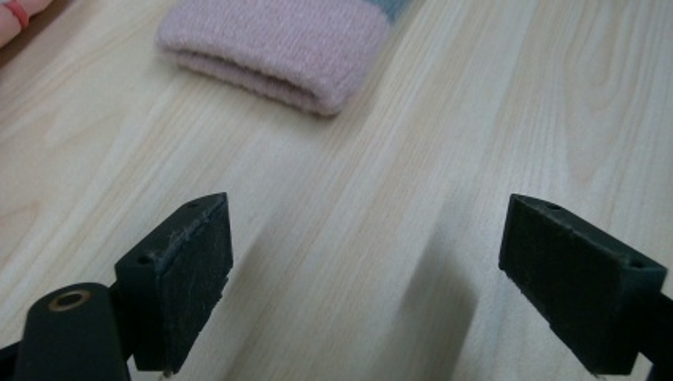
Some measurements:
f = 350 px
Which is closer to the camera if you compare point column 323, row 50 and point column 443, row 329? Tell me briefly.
Looks like point column 443, row 329.
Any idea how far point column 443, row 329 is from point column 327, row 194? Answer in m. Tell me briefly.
About 0.057m, straight-line.
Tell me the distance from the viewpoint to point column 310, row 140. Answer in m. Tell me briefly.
0.130m, roughly.
